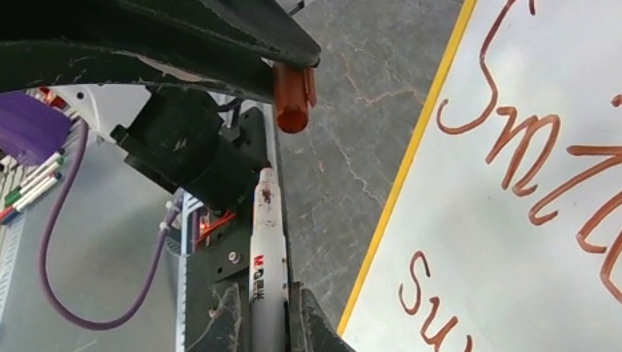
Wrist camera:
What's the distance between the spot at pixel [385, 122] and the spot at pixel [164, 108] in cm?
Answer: approx. 18.9 cm
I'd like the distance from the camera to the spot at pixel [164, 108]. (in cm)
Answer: approx. 46.9 cm
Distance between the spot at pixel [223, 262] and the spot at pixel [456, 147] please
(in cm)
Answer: approx. 32.3 cm
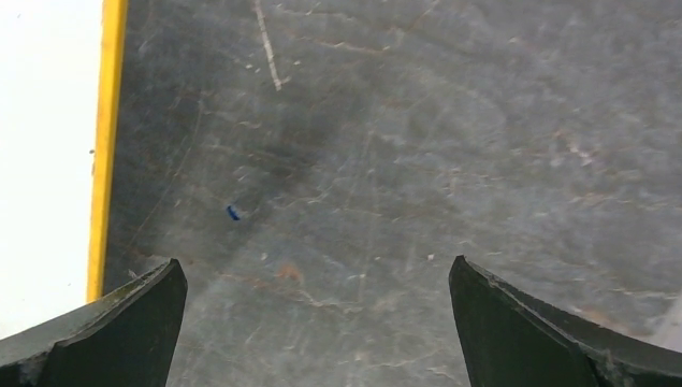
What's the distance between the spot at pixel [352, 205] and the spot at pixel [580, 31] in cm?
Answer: approx. 22.9 cm
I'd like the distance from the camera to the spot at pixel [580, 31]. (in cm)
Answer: approx. 37.9 cm
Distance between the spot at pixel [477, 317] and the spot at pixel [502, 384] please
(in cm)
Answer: approx. 2.1 cm
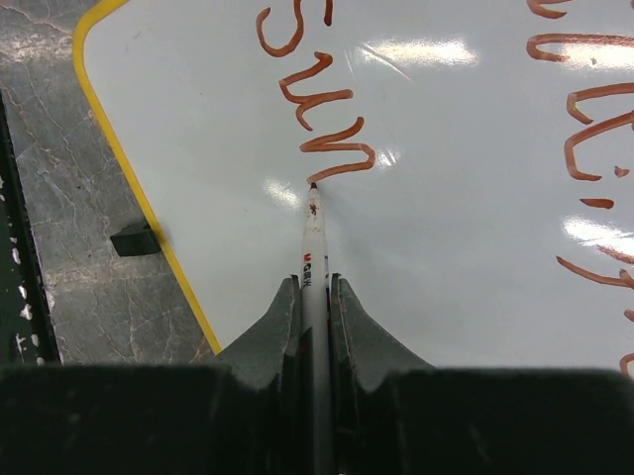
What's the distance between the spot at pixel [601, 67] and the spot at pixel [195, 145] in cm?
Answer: approx. 16.5 cm
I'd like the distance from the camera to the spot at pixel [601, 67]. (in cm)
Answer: approx. 13.7 cm
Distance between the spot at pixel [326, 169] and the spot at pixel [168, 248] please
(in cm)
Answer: approx. 10.4 cm
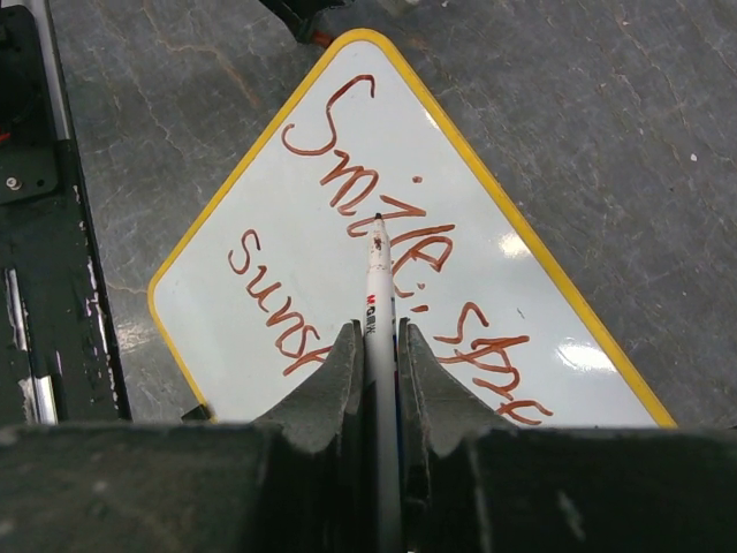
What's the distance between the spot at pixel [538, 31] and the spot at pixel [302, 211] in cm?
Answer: approx. 35.2 cm
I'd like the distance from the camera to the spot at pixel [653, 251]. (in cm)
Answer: approx. 43.8 cm
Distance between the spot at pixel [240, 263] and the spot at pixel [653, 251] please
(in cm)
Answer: approx. 35.9 cm
